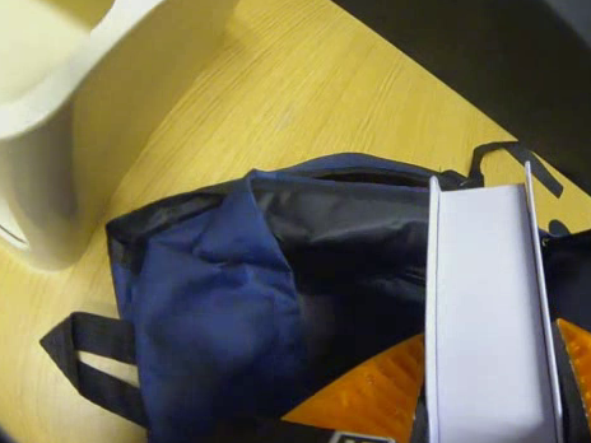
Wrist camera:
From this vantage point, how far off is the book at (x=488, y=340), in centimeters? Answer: About 10 centimeters.
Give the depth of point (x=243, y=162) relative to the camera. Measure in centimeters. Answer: About 30 centimeters.
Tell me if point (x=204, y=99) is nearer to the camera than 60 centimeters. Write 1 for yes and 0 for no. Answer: 1
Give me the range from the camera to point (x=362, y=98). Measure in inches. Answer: About 15 inches.
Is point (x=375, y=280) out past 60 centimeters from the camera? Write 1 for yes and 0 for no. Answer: 0
